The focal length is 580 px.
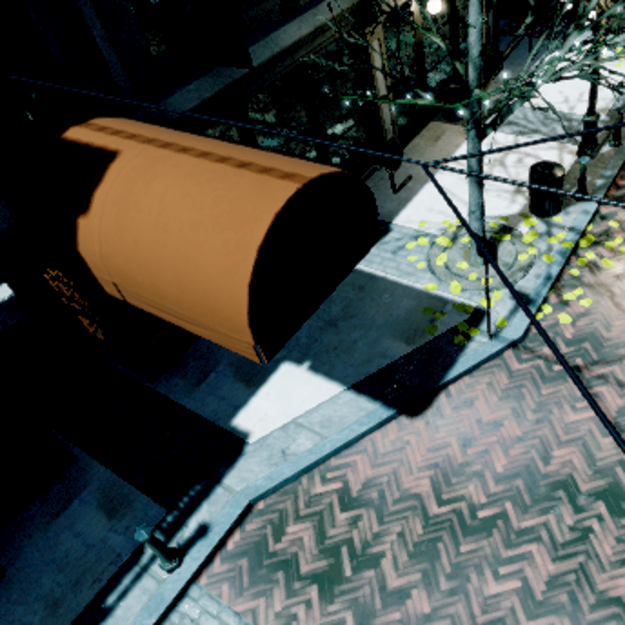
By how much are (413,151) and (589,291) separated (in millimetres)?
5510

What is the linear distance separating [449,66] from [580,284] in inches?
281

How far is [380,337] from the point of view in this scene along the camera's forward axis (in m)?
9.18

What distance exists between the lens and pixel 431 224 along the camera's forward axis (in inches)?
426

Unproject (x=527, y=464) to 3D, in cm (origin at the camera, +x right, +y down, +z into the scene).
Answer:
(278, 195, 725)

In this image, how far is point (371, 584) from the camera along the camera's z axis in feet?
22.4

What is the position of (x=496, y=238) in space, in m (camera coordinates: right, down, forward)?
(3.34, -1.33, 10.06)

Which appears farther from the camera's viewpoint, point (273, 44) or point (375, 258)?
point (375, 258)

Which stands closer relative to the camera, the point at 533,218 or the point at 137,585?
the point at 137,585

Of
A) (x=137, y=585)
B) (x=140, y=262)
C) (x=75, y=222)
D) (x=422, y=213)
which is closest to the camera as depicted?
(x=140, y=262)

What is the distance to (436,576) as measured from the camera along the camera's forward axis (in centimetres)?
666

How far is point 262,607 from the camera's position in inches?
276

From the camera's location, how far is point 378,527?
23.8 feet

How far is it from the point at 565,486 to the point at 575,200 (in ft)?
18.7

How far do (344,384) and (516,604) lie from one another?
370 cm

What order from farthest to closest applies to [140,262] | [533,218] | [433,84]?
[433,84] → [533,218] → [140,262]

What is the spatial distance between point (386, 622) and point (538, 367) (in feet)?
13.0

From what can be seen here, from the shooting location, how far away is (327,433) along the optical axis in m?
8.22

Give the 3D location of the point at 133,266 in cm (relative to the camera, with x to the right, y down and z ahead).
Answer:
(-164, -45, 575)

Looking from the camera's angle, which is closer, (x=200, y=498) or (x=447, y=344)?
(x=200, y=498)

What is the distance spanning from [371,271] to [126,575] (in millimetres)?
5767

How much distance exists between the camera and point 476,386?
27.1 ft

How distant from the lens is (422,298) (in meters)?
9.53
